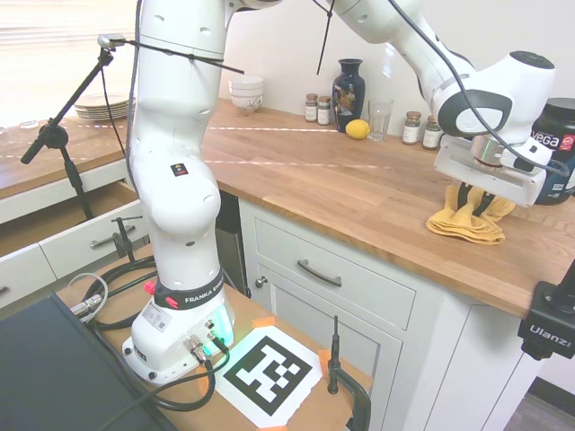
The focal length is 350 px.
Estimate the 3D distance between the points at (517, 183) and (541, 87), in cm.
17.9
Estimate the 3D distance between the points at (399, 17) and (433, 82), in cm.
18.2
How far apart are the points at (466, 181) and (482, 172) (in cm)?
4.0
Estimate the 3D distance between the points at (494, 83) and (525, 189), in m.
0.217
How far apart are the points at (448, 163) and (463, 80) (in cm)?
20.1
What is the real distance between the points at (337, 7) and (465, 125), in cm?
27.9
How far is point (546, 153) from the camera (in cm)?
61.7
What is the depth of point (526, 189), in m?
0.644
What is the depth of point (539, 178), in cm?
61.4
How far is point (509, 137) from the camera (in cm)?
60.1
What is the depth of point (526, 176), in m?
0.623
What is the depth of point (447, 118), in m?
0.581
